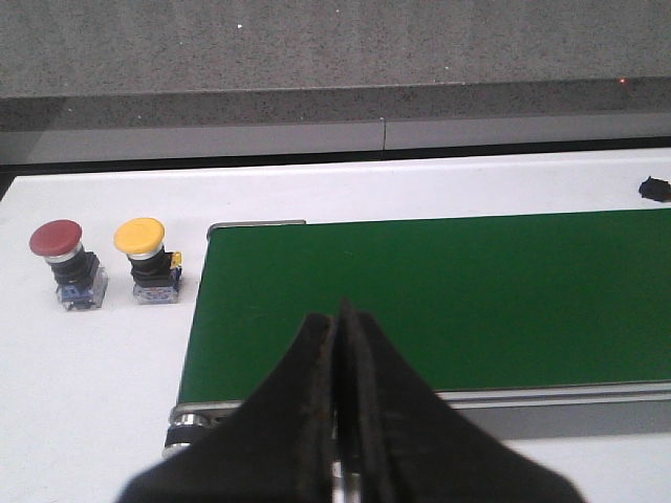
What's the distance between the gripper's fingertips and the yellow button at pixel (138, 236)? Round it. 0.32 meters
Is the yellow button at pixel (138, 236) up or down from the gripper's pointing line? down
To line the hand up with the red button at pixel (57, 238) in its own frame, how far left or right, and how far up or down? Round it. 0.21 meters left, 0.07 meters down
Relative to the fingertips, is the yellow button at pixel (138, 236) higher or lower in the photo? higher
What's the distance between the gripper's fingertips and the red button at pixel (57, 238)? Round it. 0.36 meters
